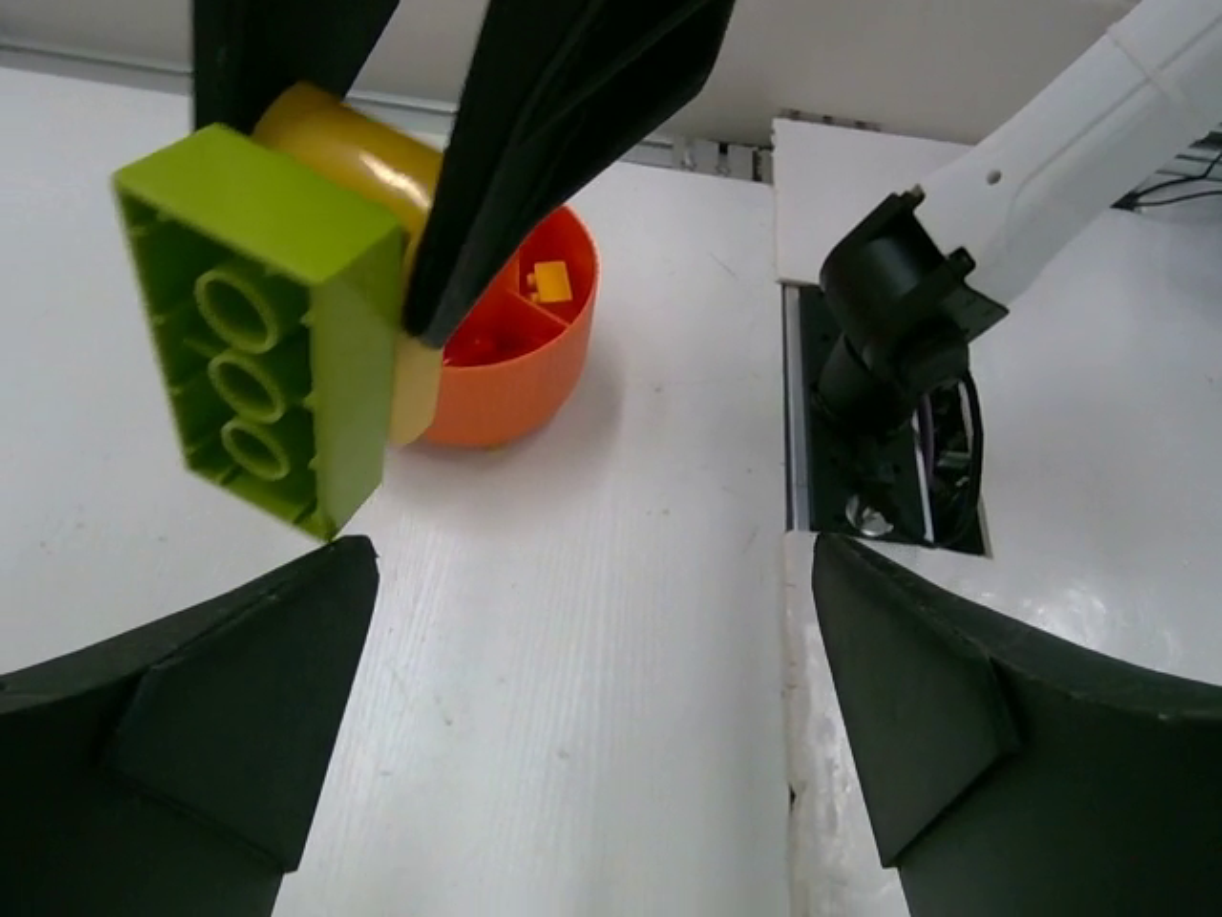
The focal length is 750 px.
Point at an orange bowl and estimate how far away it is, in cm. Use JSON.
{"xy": [516, 358], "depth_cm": 37.5}
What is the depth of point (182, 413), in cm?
12.1
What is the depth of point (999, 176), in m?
0.34
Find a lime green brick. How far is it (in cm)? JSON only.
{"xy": [270, 268], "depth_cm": 10.3}
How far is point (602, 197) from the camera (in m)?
0.58
